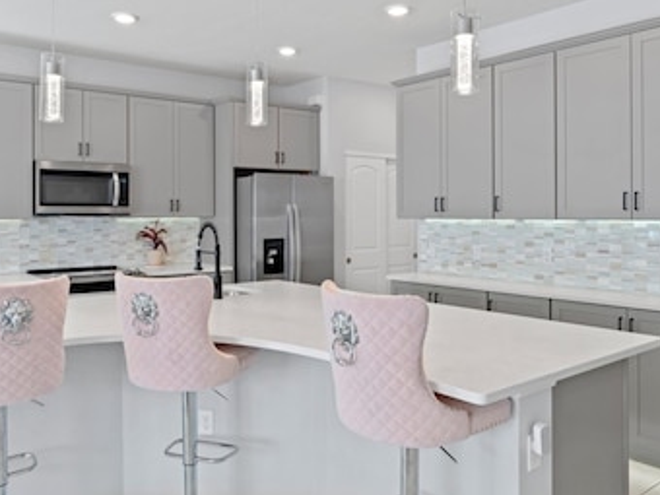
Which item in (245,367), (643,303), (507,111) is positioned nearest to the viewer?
(245,367)

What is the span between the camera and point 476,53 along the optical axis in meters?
2.21

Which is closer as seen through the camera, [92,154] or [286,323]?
[286,323]

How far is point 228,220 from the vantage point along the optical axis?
562 centimetres

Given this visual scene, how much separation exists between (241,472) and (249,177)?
125 inches

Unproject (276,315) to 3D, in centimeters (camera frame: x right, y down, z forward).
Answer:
(-24, 29, 278)

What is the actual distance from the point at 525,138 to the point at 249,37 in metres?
2.18

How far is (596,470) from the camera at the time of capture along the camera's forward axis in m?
2.30

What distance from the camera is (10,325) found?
2.11 metres

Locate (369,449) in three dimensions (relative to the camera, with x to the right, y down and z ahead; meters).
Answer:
(0.15, 0.78, 2.49)

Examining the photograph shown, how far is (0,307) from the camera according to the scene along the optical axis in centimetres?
209

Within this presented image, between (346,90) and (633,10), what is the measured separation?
2990 millimetres

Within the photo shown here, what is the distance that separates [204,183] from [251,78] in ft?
9.44

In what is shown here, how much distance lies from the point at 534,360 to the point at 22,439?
2.06 m

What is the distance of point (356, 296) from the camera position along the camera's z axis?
1.81m

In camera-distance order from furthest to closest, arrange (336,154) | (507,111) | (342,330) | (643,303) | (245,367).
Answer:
(336,154)
(507,111)
(643,303)
(245,367)
(342,330)

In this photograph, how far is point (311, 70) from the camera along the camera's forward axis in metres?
5.84

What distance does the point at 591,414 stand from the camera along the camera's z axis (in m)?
2.26

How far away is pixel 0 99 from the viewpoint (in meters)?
4.55

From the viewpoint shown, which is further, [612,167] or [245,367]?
[612,167]

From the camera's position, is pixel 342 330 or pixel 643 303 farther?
pixel 643 303

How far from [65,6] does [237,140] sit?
6.48ft

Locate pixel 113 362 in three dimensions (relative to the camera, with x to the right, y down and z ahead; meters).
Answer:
(-0.97, 0.51, 2.80)
